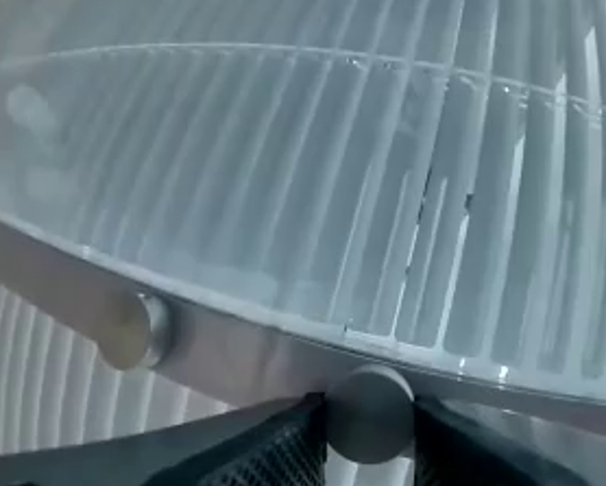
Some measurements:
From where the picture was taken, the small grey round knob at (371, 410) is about 10.6 cm away.
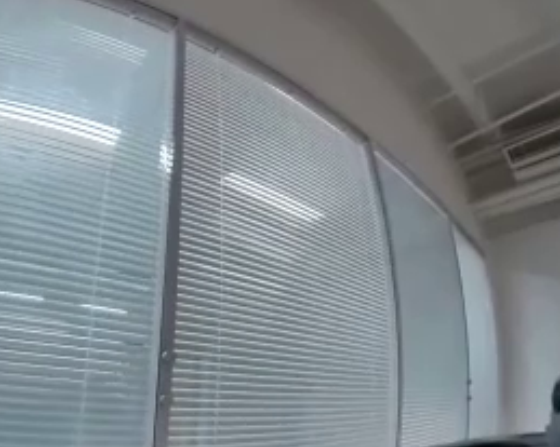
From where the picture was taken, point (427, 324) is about 150.1 cm away.
